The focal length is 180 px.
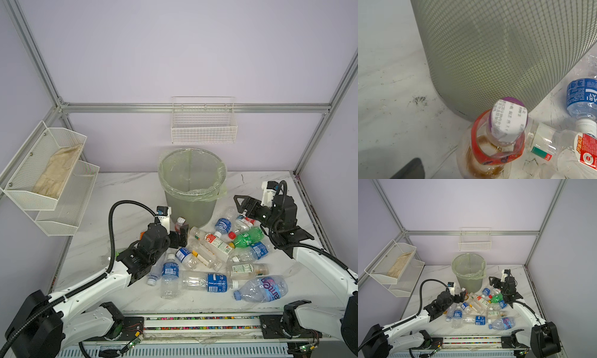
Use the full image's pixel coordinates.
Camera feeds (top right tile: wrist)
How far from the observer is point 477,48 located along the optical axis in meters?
0.160

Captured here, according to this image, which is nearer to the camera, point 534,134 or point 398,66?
point 534,134

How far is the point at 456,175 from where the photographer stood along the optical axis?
258mm

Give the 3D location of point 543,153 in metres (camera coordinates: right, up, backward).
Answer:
(0.096, -0.086, -0.253)

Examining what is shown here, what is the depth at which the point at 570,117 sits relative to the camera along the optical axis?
31.0cm

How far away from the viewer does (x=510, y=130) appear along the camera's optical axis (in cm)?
14.0

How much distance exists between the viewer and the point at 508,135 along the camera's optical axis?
0.463 ft

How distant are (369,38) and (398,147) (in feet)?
0.651

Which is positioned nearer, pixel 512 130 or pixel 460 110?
pixel 512 130

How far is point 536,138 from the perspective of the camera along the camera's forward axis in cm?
25.5

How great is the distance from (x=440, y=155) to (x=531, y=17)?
0.219 m

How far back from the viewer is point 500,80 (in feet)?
0.634

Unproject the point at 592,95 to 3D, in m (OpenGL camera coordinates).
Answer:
(0.188, -0.010, -0.262)

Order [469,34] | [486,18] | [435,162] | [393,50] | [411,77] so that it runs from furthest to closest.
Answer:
[393,50] > [411,77] > [435,162] > [469,34] > [486,18]

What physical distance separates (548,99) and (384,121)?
0.867 ft

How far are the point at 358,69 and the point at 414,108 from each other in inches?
4.32

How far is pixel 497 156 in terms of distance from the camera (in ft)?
0.565

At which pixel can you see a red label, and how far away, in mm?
(502, 159), 178 mm
